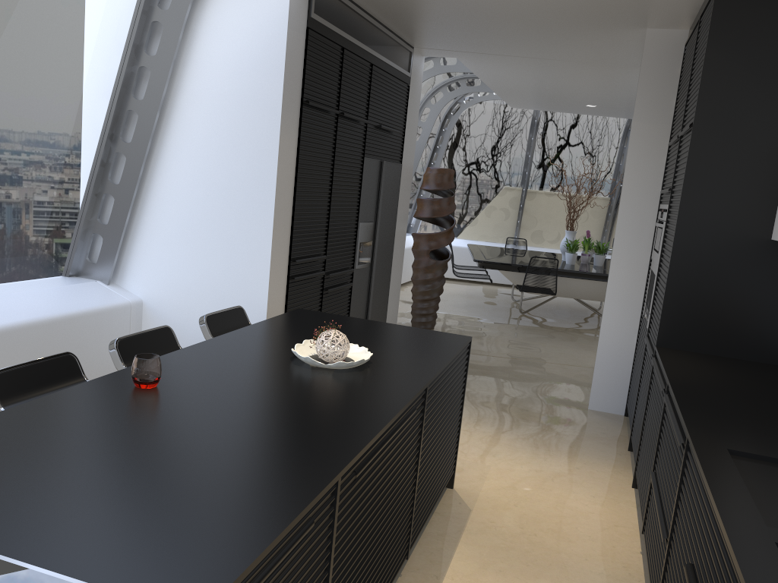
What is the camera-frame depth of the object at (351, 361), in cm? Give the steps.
Edge pixels: (291, 349), (370, 357)
Actual size parallel to the image plane ≈ 33.2 cm
Size in the image = sqrt((370 - 291)^2 + (357 - 349)^2) = 79 px
Focal length ≈ 670 px
Distance from the camera = focal length * actual size / size in the image = 670 * 33.2 / 79 = 281.6 cm
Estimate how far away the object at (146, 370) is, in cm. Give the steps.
Edge pixels: (146, 353), (146, 388)
Actual size parallel to the image plane ≈ 12.0 cm
Size in the image = 388 - 353 = 35 px
Distance from the camera = focal length * actual size / size in the image = 670 * 12.0 / 35 = 229.7 cm
